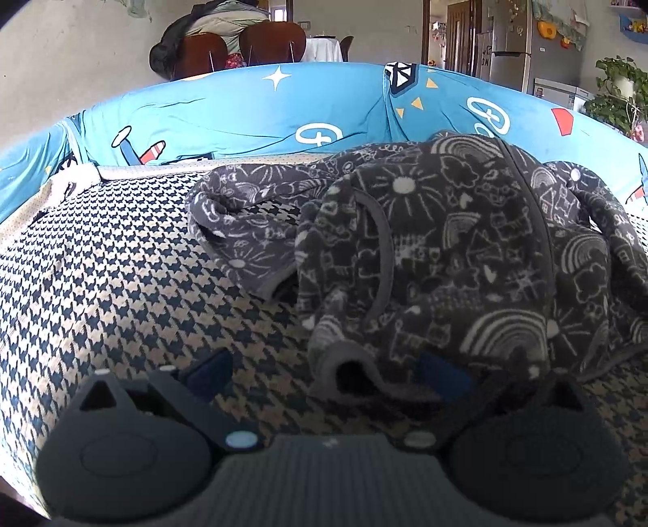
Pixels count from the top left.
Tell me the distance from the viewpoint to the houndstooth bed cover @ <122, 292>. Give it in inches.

It's 9.5 in away.

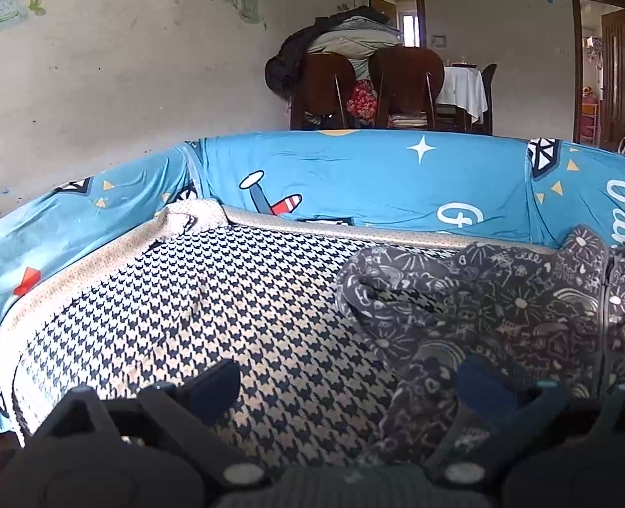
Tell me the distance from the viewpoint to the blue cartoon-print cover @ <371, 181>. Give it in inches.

It's 25.6 in away.

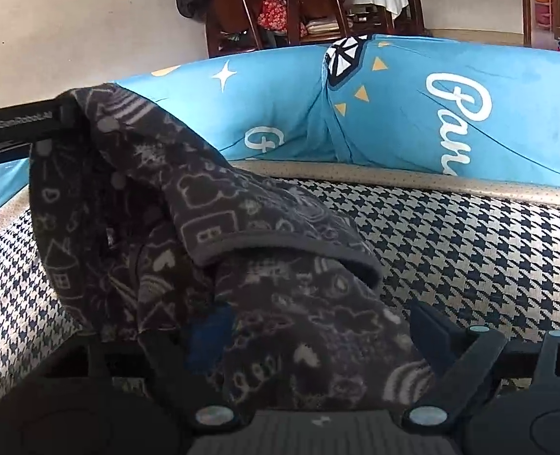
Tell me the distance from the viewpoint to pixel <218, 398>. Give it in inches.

It's 2.5 in away.

